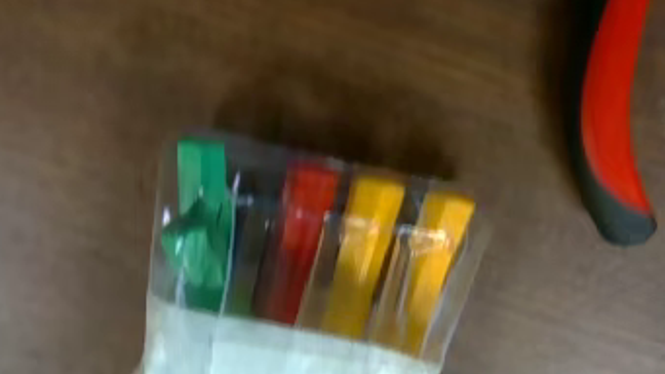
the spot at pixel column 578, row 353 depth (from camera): 16.5 cm
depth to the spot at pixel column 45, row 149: 15.0 cm
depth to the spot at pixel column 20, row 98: 14.6 cm
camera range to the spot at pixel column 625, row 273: 15.9 cm
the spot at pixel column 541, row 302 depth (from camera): 16.1 cm
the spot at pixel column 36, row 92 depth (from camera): 14.6 cm
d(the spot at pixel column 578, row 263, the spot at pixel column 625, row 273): 1.2 cm
